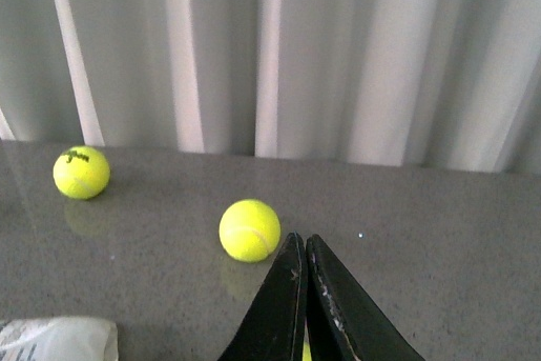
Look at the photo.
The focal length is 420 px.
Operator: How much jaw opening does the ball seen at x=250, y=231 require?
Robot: Approximately 2.6 inches.
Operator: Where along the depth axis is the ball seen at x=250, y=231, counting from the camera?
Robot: Somewhere near 17.3 inches.
